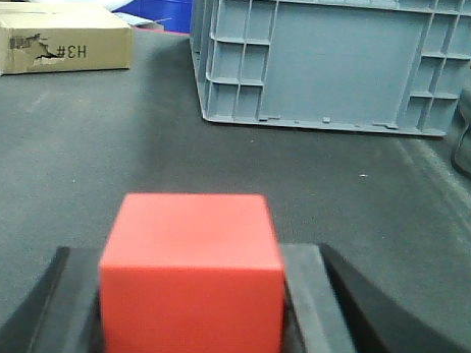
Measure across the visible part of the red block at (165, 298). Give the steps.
Actual span ≈ 3.2 cm
Endpoints: (101, 298), (282, 298)
Apparent span = 282 - 101 = 181 px
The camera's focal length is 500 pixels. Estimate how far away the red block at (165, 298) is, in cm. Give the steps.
Depth = focal length × actual span / apparent span = 500 × 3.2 / 181 = 8.8 cm
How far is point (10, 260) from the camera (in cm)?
46.8
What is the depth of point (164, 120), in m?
0.796
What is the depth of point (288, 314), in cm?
9.0
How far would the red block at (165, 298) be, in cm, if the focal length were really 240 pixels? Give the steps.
Depth = focal length × actual span / apparent span = 240 × 3.2 / 181 = 4.2 cm
